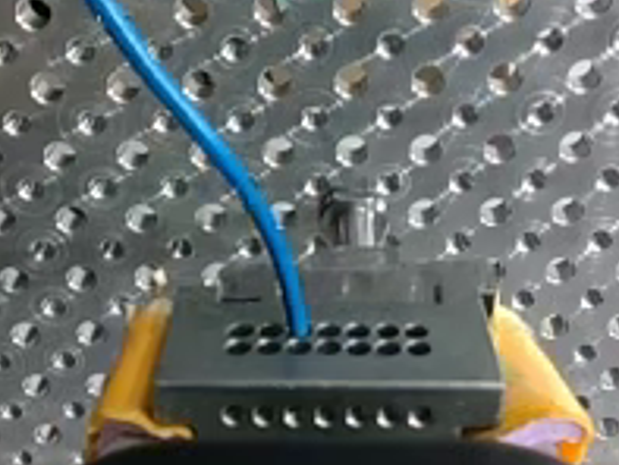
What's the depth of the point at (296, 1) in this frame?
9.3 inches

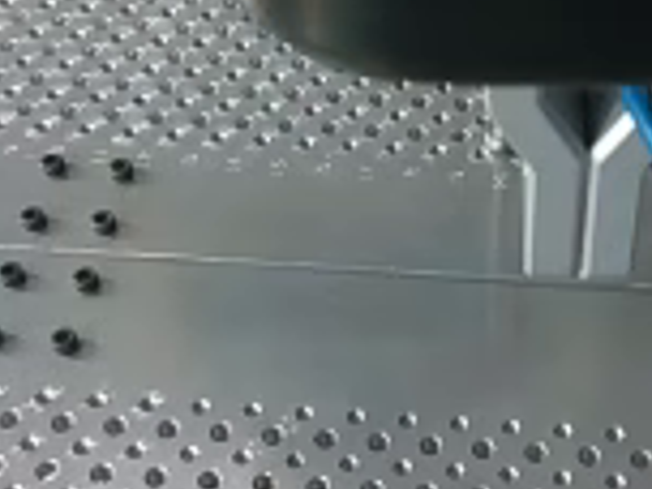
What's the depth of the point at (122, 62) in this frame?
24.9 inches

